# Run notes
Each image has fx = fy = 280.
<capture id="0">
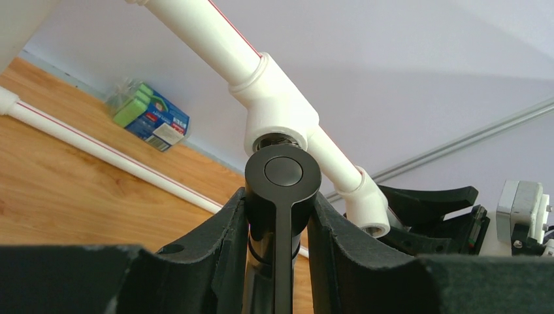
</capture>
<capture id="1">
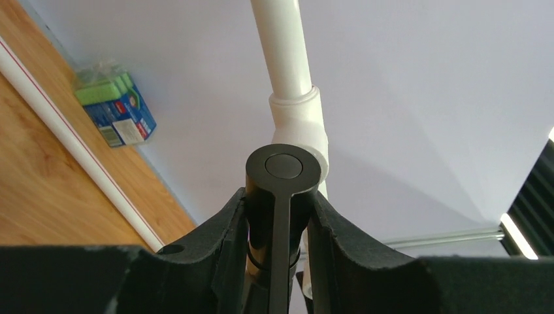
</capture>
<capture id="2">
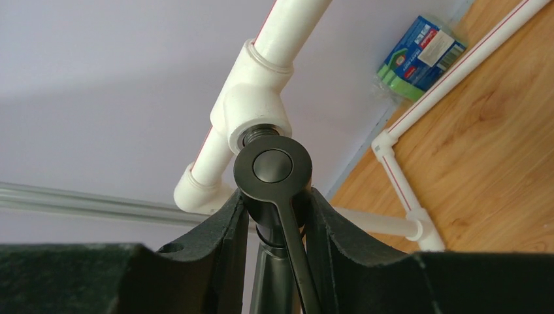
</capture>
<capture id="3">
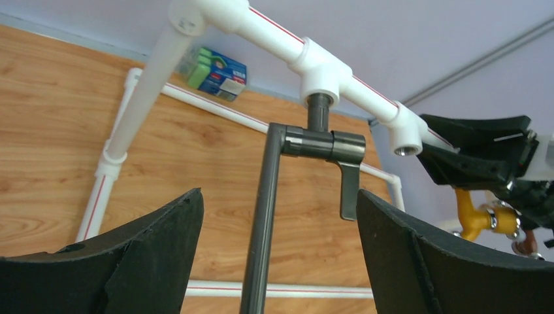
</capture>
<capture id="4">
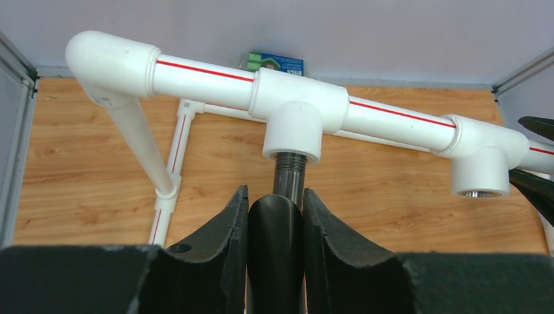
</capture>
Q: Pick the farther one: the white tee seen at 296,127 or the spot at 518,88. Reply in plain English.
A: The spot at 518,88 is further away.
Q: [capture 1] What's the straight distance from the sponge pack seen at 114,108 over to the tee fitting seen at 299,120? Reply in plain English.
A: About 43.4 cm, straight-line.
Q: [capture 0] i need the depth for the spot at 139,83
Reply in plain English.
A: Its depth is about 54.1 cm.
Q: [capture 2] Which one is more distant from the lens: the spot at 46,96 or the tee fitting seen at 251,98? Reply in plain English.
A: That's the spot at 46,96.
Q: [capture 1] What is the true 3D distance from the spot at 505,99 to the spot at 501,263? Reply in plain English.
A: Close to 74.0 cm.
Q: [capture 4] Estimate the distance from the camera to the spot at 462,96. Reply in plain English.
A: 77.3 cm or so.
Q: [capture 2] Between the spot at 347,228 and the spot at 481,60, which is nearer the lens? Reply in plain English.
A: Going with the spot at 347,228.
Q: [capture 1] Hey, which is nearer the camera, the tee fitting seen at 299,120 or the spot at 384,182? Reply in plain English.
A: The tee fitting seen at 299,120 is closer.
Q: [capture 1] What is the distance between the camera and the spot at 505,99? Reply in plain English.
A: 60.0 cm from the camera.
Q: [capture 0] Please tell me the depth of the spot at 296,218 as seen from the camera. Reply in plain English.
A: It's about 11.0 cm away.
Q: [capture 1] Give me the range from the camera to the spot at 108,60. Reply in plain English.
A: I'd estimate 49.4 cm.
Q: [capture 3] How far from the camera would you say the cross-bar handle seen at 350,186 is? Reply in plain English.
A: Roughly 24.4 cm from the viewpoint.
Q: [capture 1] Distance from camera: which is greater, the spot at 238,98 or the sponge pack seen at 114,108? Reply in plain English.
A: That's the spot at 238,98.
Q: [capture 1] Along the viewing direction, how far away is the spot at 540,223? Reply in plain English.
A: The depth is 240.3 cm.
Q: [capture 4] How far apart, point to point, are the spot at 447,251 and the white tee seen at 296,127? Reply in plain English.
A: 59.7 cm or so.
